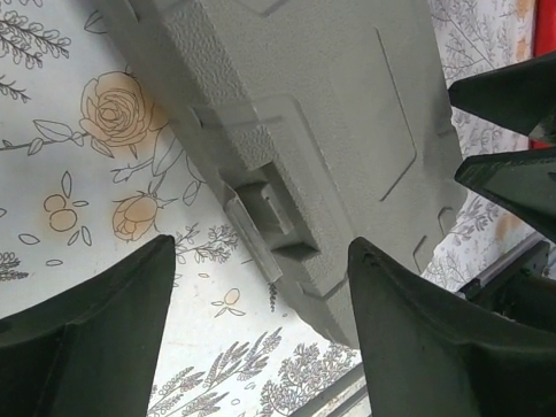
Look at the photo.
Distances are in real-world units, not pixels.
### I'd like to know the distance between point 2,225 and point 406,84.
Approximately 15.8 centimetres.

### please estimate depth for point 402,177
Approximately 19.8 centimetres.

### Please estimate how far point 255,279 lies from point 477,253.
Approximately 26.5 centimetres.

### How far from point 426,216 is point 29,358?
Approximately 19.3 centimetres.

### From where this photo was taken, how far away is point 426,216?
Approximately 22.1 centimetres.

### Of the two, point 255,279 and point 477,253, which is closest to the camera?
Point 255,279.

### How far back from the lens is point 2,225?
Approximately 13.6 centimetres.

